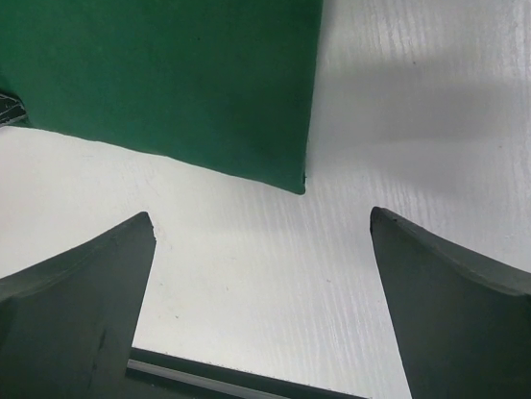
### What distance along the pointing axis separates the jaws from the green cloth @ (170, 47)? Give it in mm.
98 mm in the pointing direction.

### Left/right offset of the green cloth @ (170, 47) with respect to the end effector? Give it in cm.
Roughly 5.0 cm left for the green cloth @ (170, 47).

